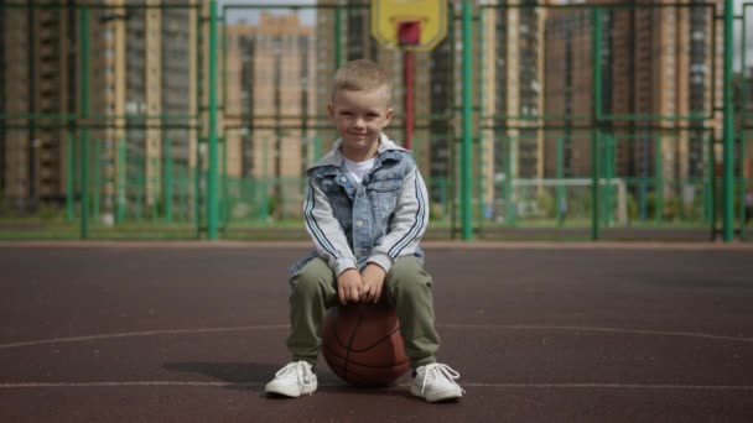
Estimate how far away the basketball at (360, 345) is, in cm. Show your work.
Endpoints: (321, 351), (405, 352)
True size ≈ 30.0 cm
Apparent size = √((405 - 321)² + (352 - 351)²) = 84 px
Focal length ≈ 940 px
Depth = focal length · true size / apparent size = 940 · 30.0 / 84 = 335.7 cm
